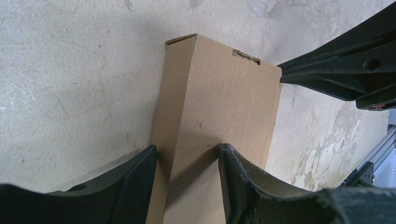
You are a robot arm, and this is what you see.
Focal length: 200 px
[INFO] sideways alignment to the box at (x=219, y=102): 2.1 cm to the right.
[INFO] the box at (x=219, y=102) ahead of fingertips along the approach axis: 1.8 cm.
